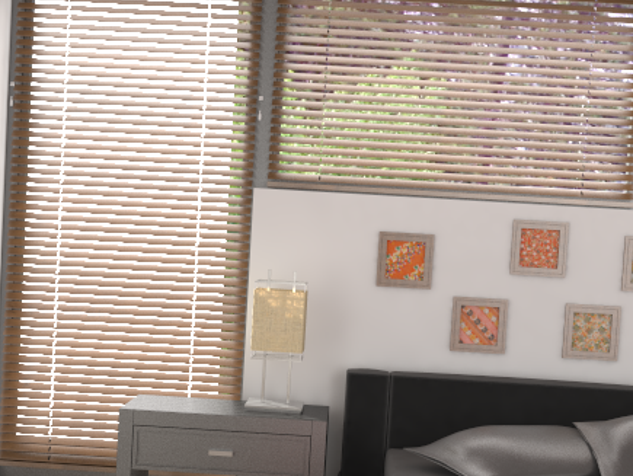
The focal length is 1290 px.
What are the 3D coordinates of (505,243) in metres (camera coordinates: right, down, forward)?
(0.69, 0.02, 4.71)

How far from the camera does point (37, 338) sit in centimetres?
506

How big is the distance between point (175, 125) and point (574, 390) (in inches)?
71.5

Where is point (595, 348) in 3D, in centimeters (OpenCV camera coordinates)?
(102, 40, 470)

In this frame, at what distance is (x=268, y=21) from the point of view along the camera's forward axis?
5045 mm

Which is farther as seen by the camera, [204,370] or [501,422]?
[204,370]

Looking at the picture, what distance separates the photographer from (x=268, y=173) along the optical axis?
5.02 m

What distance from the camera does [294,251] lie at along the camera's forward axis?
15.5 ft

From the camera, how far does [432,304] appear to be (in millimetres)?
4716

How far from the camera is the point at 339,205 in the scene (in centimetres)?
473

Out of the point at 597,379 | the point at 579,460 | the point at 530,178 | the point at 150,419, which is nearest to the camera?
the point at 579,460

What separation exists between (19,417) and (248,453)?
1.21 meters

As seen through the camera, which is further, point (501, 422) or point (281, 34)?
point (281, 34)

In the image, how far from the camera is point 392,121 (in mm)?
4988

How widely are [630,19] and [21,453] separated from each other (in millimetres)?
2901

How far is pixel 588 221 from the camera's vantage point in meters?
4.70

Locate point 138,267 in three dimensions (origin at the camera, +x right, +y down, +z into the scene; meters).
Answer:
(-0.69, 0.11, 5.03)

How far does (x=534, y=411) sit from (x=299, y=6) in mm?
1807

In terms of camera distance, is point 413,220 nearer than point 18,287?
Yes

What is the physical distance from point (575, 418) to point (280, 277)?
1177 millimetres

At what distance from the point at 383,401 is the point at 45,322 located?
1418 millimetres

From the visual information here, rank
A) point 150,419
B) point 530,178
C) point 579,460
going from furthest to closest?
1. point 530,178
2. point 150,419
3. point 579,460

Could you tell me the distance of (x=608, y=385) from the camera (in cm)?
456
